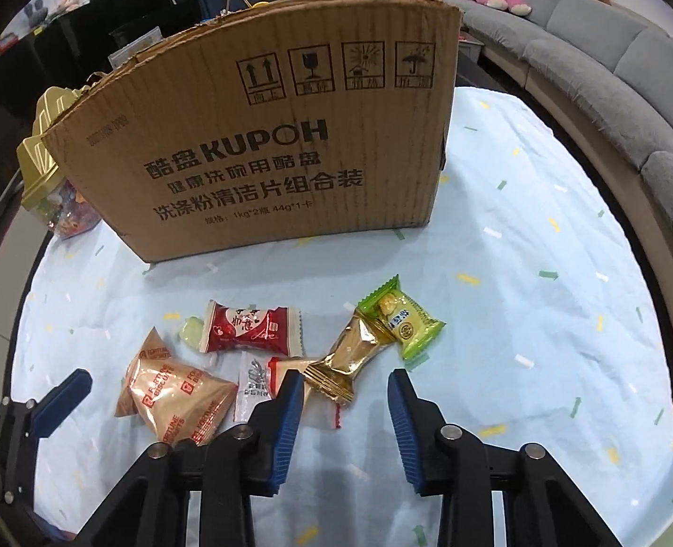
(1) Where in the image can you see a gold foil twist-wrapped sweet? It may not be in the frame, in which case answer "unknown".
Solution: [349, 359]
(2) Quick check: how far is point [223, 234] from point [303, 306]? Roughly is fine.
Solution: About 8 centimeters
(3) At which pixel can you see a lime green packet, and how far away, in cm? It may not be in the frame, in which case answer "unknown".
Solution: [401, 324], 16 centimeters
(4) Please estimate how far point [339, 312] lies from point [258, 252]. Roughly is fine.
Solution: About 8 centimeters
